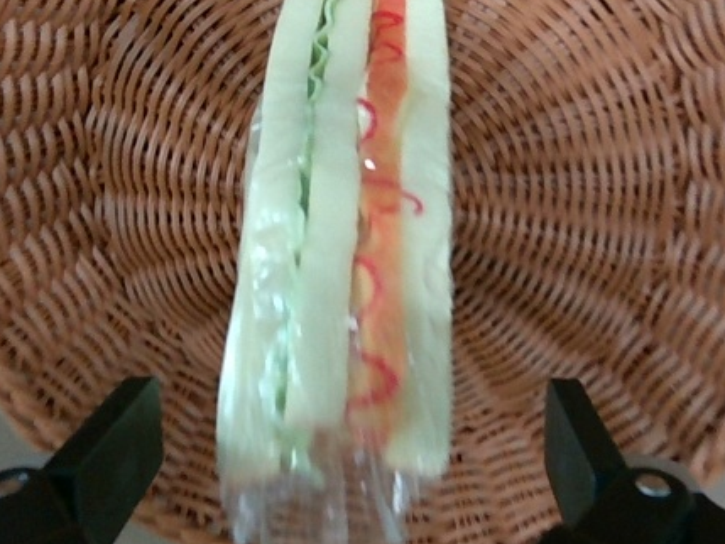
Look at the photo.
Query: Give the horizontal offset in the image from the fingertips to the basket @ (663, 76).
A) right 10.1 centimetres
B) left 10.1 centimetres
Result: A)
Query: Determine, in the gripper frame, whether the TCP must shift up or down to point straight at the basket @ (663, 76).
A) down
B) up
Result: B)
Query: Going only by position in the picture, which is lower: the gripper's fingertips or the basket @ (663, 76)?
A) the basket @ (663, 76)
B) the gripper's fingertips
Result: B)
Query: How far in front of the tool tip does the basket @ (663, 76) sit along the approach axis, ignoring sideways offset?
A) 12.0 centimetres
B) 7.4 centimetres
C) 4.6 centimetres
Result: B)
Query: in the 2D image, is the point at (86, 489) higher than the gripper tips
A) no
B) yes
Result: A)
